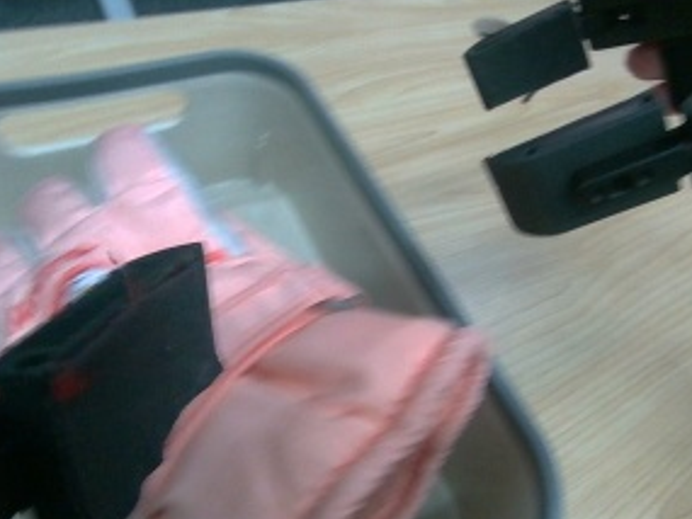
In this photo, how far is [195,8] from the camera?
1448mm

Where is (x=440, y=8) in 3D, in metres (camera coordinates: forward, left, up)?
(0.501, -0.093, 0.245)

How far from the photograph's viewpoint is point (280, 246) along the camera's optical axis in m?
0.316

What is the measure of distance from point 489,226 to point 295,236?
127 mm

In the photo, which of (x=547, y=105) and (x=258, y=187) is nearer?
(x=258, y=187)

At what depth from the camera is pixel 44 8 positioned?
1.403m

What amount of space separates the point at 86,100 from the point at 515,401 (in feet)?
0.766

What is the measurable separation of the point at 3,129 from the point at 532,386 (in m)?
0.288

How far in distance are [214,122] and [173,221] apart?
0.130 meters

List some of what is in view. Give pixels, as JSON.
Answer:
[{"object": "pink glove", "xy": [261, 357]}, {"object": "clear grey-rimmed bin", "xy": [409, 251]}]

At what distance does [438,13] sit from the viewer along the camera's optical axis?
494mm

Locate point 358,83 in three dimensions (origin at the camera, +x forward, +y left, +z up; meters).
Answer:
(0.418, -0.010, 0.140)

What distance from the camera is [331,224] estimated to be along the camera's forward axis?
11.30 inches

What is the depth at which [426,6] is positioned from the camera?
499 mm

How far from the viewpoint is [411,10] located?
0.492m

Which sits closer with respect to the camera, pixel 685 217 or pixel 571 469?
pixel 571 469

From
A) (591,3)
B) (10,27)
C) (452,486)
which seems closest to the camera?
(591,3)

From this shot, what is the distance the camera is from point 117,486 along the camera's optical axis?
0.071 metres
